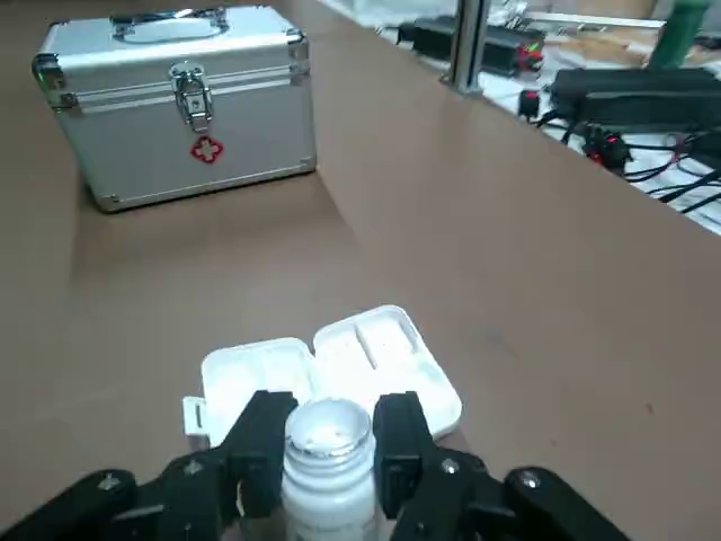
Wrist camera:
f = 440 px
Input: Say the depth of the uncapped medicine bottle at (329,452).
1) 114 mm 2) 235 mm
Output: 1
Input: What's the range from the camera to the spot at (403,295)?
1) 725 mm 2) 382 mm
Output: 2
Input: How far does the spot at (402,37) lie from the point of view of this shot?
1) 466 mm 2) 2112 mm 3) 992 mm
Output: 3
Input: how far away is the spot at (463,108) from the camera in this shot
1) 3281 mm 2) 317 mm 3) 1506 mm 4) 691 mm
Output: 4
Input: How far is the spot at (336,505) from where the picture was taken?
1) 382 mm 2) 699 mm 3) 208 mm 4) 114 mm
Output: 4
